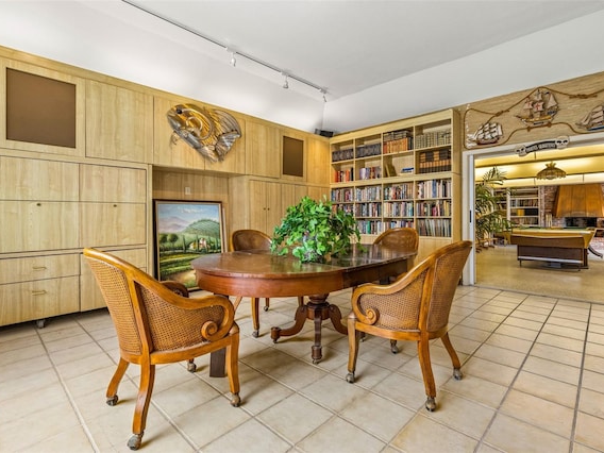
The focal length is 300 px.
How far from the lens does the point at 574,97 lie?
11.7 ft

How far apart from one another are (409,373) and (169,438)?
1457 millimetres

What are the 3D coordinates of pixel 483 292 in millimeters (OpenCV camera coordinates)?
(2561, 937, 4065)

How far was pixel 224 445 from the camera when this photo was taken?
1.36 m

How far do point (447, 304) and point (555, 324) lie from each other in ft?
6.58

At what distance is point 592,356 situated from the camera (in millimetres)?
2146

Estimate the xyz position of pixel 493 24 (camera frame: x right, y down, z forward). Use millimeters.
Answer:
(2296, -2404, 3439)

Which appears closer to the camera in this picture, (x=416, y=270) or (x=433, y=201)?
(x=416, y=270)

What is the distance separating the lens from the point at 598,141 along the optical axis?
11.6 ft

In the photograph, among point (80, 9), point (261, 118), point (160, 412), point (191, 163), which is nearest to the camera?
point (160, 412)

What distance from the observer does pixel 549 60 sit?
3.62 m

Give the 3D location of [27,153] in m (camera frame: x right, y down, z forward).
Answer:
(-2.59, -0.69, 2.89)

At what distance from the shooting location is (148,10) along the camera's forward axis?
323 centimetres

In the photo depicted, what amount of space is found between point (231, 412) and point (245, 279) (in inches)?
27.8

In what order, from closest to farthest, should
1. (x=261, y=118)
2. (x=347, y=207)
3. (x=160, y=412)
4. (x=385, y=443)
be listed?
(x=385, y=443)
(x=160, y=412)
(x=261, y=118)
(x=347, y=207)

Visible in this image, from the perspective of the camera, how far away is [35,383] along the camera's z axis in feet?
6.42

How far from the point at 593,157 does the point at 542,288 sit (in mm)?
6420

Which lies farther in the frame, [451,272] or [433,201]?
[433,201]

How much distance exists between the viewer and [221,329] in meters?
1.61

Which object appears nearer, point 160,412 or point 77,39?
point 160,412

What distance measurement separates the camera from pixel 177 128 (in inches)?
152

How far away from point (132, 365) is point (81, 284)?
1.53 m

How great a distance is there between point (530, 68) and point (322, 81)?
2.91m
